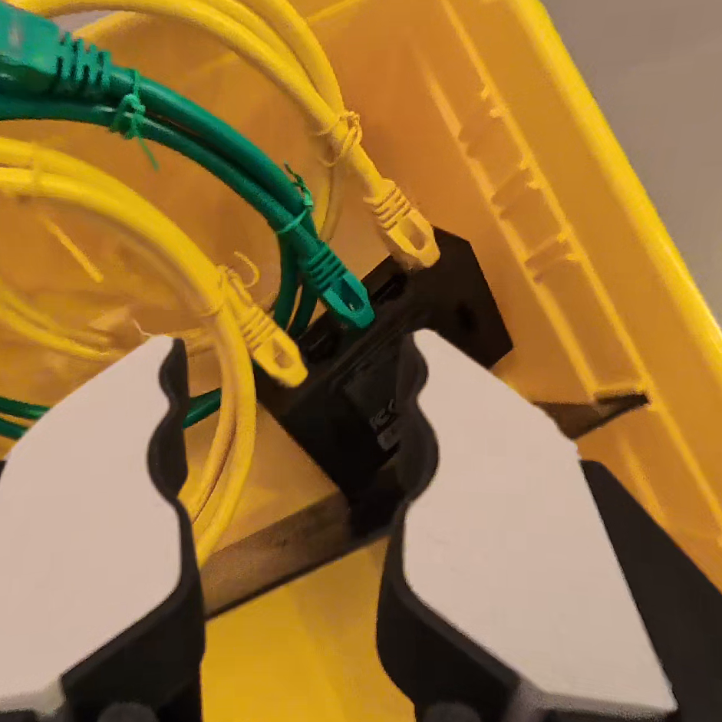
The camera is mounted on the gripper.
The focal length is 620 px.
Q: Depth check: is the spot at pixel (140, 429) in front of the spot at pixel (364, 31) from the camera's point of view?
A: yes
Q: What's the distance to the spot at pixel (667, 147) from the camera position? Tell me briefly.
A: Around 11in.
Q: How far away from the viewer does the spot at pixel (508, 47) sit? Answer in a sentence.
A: The depth is 7in.
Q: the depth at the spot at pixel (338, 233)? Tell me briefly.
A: Somewhere near 10in.
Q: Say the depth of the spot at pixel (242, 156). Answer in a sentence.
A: The camera is 6in from the spot at pixel (242, 156).
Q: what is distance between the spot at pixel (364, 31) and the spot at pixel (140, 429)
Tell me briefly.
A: Somewhere around 6in.
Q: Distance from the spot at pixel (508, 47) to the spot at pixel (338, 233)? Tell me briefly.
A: About 4in apart.
